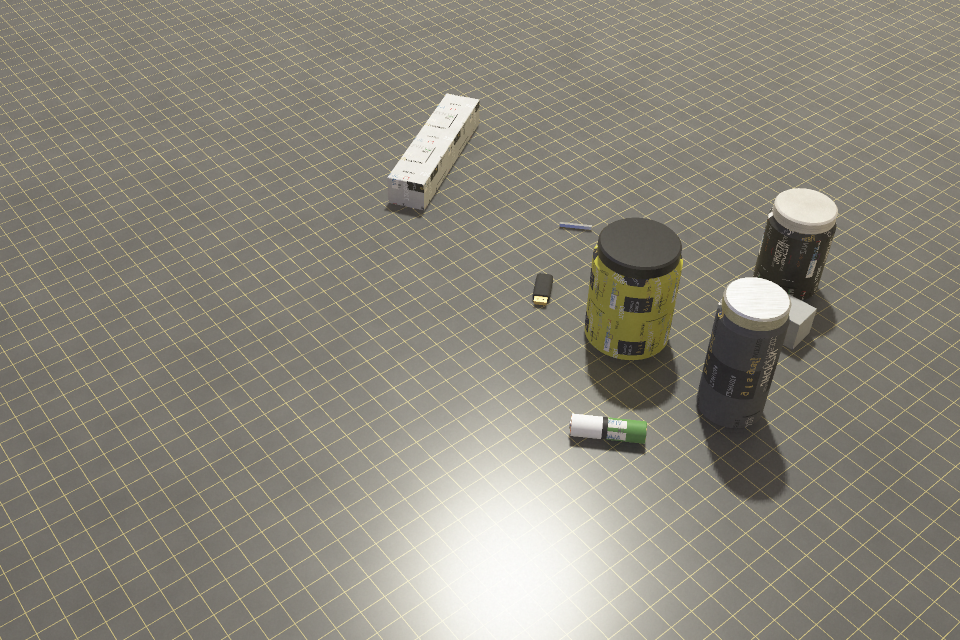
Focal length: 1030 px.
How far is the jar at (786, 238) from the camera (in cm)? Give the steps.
Real span: about 6.8 cm
Endpoints: (764, 231), (828, 251)
Span in pixels = sqrt((828 - 764)^2 + (251 - 231)^2) = 67 px
Distance from the camera = focal length * real span / span in pixels = 1030 * 6.8 / 67 = 104.5 cm
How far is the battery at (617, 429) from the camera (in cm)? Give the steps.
Real span: about 7.1 cm
Endpoints: (569, 424), (646, 432)
Span in pixels = sqrt((646 - 569)^2 + (432 - 424)^2) = 77 px
Distance from the camera = focal length * real span / span in pixels = 1030 * 7.1 / 77 = 95.0 cm
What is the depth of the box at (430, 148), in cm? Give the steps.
Real span: about 5.5 cm
Endpoints: (415, 139), (453, 163)
Span in pixels = sqrt((453 - 415)^2 + (163 - 139)^2) = 45 px
Distance from the camera = focal length * real span / span in pixels = 1030 * 5.5 / 45 = 125.9 cm
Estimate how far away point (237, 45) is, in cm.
152.2
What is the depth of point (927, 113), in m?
1.412
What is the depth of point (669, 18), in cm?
160.8
